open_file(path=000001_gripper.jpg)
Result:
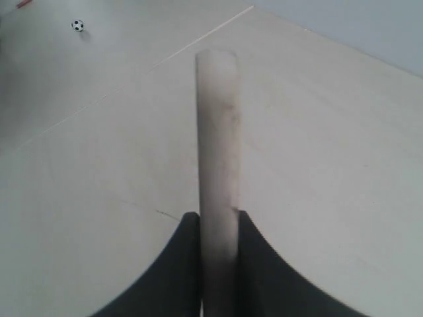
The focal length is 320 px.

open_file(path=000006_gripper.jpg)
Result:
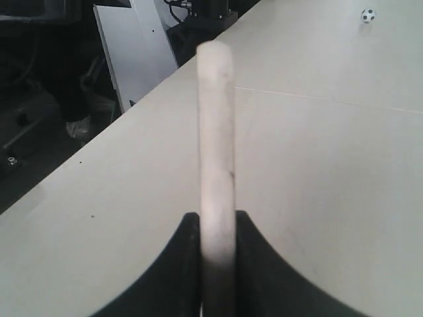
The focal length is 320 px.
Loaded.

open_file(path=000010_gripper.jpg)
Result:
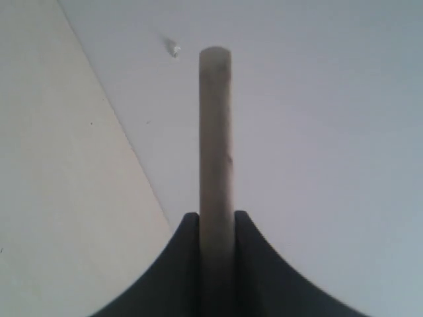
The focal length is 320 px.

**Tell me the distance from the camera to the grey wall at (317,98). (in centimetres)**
44.6 centimeters

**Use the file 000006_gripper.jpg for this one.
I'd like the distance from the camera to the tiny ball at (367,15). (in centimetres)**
87.0 centimeters

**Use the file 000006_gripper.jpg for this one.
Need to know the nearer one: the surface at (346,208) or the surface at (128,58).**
The surface at (346,208)

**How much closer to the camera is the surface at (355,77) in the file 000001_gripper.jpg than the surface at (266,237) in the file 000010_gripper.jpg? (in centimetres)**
9.6 centimeters

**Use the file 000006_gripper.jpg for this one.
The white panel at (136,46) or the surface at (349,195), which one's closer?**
The surface at (349,195)

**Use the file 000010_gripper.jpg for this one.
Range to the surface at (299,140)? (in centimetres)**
47.1 centimeters

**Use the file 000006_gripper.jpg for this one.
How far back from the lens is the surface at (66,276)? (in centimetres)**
28.8 centimeters

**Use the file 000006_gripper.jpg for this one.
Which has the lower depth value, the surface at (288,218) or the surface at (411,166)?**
The surface at (288,218)

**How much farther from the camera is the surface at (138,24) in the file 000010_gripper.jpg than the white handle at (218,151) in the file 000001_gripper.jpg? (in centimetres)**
37.0 centimeters

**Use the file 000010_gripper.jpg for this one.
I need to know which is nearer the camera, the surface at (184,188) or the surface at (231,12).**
The surface at (231,12)

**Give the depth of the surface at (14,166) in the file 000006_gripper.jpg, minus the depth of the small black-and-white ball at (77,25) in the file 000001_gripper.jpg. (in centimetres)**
-65.3 centimeters

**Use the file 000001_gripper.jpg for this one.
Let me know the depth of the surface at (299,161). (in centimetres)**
38.4 centimeters

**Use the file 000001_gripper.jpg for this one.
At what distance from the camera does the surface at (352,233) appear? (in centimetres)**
30.7 centimeters

